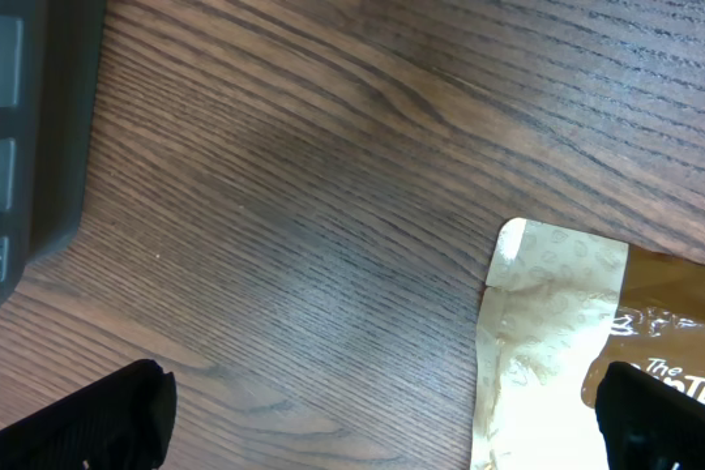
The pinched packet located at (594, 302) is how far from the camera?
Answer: I'd estimate 15.9 centimetres.
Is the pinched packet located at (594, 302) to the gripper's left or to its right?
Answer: For the pinched packet located at (594, 302), it's right.
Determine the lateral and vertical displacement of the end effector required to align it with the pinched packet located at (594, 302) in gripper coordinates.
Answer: Shift 8.5 centimetres right and 2.0 centimetres down.
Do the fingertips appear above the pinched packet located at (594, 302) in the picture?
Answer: No.
